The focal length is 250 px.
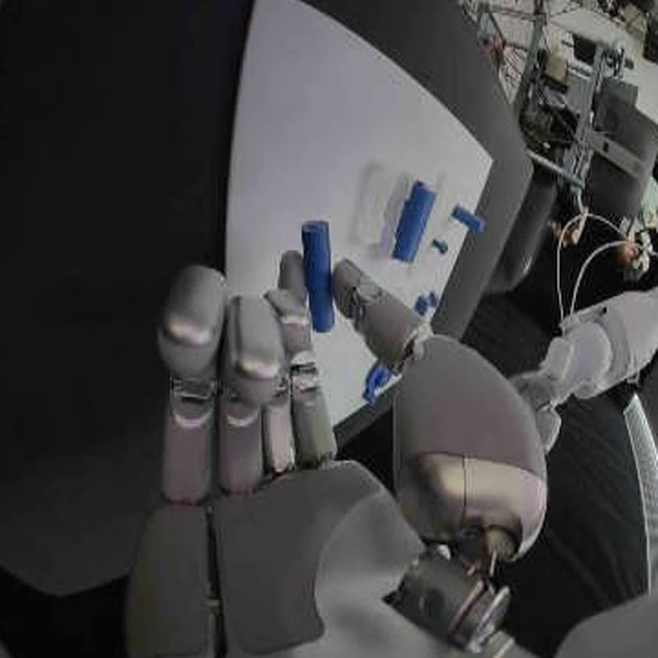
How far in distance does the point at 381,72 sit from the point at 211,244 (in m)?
0.150

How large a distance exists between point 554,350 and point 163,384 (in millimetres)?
455

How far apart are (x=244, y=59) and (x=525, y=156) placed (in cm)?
61.4

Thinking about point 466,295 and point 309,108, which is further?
point 466,295

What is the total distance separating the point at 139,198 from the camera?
0.322 ft

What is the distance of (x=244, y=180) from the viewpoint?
12.6cm

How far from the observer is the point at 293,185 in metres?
0.148

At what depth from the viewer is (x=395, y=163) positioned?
18.8 centimetres

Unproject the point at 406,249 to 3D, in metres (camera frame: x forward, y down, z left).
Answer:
(0.218, -0.060, -0.073)

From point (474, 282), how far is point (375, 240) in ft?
1.542

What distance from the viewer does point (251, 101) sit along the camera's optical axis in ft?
0.342

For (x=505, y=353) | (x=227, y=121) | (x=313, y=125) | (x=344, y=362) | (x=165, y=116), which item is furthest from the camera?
(x=505, y=353)

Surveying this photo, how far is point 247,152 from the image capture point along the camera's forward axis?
0.119 m

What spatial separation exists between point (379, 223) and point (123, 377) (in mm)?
233

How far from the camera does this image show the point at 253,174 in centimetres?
12.8

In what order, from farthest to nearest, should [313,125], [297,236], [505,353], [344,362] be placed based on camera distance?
1. [505,353]
2. [344,362]
3. [297,236]
4. [313,125]

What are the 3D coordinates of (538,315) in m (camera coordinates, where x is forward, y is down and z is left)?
(2.452, -0.127, -2.688)

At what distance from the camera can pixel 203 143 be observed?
4.15 inches

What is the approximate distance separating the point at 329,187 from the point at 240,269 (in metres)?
0.079

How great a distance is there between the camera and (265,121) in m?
0.115

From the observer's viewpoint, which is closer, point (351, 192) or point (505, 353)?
point (351, 192)

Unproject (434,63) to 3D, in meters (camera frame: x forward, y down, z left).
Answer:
(0.150, -0.183, -0.089)

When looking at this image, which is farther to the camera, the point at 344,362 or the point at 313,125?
the point at 344,362
